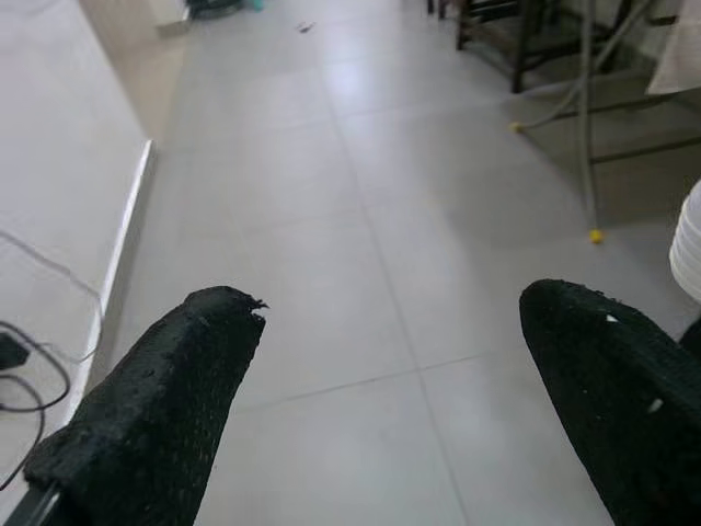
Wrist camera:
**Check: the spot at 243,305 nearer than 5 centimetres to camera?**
Nope.

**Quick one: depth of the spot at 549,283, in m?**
Its depth is about 0.098 metres.

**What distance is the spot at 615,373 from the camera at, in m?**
Roughly 0.069 metres from the viewpoint.

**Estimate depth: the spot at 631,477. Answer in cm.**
Approximately 6.7 centimetres.

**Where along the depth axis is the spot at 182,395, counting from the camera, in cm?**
6.6 centimetres, roughly.

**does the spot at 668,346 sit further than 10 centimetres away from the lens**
Nope.

